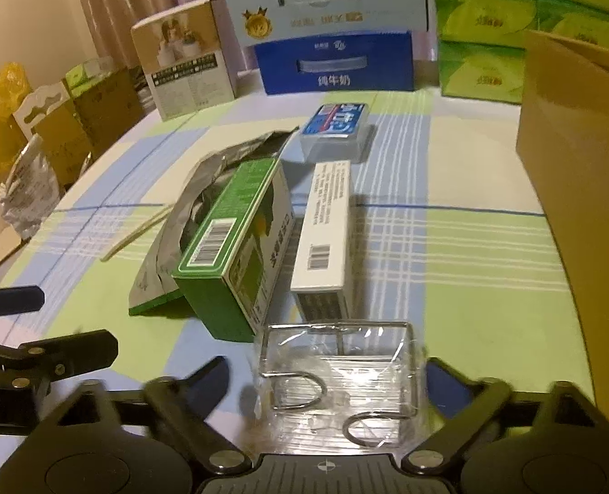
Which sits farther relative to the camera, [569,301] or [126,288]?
[126,288]

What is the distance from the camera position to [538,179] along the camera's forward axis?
226 mm

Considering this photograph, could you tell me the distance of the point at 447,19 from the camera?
319 mm

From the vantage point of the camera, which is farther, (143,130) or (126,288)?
(143,130)

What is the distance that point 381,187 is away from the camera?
0.270 m

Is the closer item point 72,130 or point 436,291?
point 436,291

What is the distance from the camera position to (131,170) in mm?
405

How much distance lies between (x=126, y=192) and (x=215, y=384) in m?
0.332

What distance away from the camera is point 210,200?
207 mm

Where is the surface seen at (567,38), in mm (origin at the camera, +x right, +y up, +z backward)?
(219, 191, -183)

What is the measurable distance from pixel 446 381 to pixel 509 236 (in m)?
0.154

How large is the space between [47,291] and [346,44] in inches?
18.09

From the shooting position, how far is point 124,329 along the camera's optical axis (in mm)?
212

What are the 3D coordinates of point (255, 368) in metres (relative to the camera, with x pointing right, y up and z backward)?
(-0.027, -0.065, -0.173)

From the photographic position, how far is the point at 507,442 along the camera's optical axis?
51 mm

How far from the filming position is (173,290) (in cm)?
19.3

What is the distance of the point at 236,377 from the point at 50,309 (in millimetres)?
214
